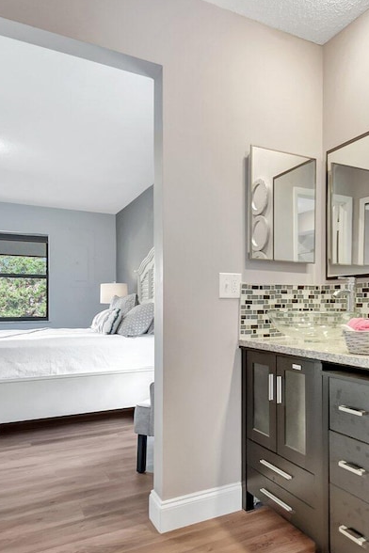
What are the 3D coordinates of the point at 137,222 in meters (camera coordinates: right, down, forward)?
(-0.63, -0.74, 6.00)

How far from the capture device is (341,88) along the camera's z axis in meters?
2.22

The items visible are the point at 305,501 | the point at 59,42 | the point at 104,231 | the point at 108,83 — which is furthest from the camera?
the point at 104,231

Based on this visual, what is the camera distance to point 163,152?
1.96 m

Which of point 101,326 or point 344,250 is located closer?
point 344,250

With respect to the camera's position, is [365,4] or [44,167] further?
[44,167]

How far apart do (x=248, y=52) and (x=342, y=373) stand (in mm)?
1702

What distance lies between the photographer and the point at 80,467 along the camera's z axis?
266 centimetres

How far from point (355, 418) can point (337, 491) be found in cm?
30

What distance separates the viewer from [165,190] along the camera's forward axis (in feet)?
6.37

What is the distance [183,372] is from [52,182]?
4329 millimetres

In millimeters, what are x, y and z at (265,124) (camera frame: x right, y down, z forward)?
(436, -783, 2185)

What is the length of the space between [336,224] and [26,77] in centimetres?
240

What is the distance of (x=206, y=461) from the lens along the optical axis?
193cm

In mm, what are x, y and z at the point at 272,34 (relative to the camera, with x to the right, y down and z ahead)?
(477, -1262, 2247)

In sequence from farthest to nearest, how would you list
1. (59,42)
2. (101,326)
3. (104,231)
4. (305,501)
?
(104,231) → (101,326) → (59,42) → (305,501)

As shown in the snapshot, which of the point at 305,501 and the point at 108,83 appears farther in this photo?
the point at 108,83

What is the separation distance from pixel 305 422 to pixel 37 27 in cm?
189

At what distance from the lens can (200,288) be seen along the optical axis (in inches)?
77.7

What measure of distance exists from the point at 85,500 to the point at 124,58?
221 centimetres

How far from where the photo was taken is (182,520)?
1.83m

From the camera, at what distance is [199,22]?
82.0 inches

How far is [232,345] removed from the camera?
2.02 meters
